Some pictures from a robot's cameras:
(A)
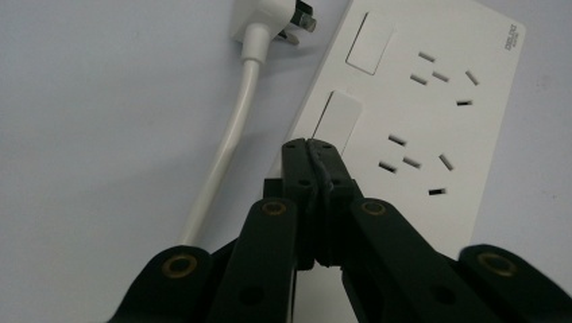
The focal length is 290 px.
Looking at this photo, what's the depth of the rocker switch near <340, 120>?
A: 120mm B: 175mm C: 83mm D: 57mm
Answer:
A: 120mm
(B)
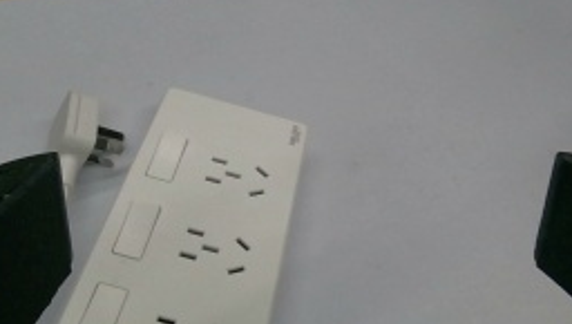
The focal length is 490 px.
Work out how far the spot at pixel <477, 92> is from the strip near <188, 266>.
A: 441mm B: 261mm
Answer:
B: 261mm
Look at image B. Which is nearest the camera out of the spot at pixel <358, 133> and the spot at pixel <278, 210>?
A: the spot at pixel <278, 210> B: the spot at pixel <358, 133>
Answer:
A: the spot at pixel <278, 210>
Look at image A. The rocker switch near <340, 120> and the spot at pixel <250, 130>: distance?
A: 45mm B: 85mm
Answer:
A: 45mm
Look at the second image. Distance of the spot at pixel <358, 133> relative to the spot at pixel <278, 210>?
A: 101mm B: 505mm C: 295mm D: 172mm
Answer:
A: 101mm
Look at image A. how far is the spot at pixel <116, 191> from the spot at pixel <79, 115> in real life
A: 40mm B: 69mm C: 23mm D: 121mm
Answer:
A: 40mm
